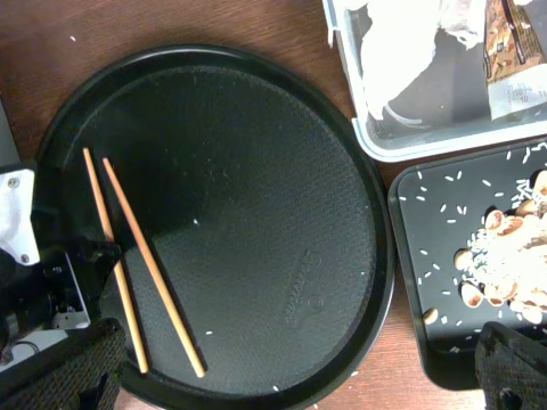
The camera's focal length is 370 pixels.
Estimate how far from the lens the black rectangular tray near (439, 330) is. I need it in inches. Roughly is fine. around 13 in
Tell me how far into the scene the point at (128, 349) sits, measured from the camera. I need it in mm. around 408 mm
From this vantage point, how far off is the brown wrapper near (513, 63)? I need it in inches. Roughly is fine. around 8 in
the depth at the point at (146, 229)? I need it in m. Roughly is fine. around 0.38 m
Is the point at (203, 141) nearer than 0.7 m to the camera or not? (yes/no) yes
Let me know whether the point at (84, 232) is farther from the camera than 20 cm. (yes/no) yes
